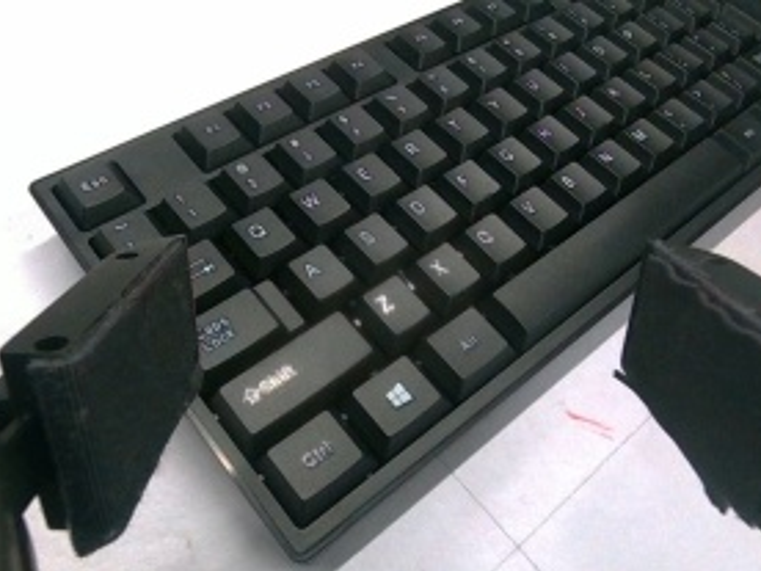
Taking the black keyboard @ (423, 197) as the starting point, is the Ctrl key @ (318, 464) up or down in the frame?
down
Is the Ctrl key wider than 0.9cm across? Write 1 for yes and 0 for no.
1
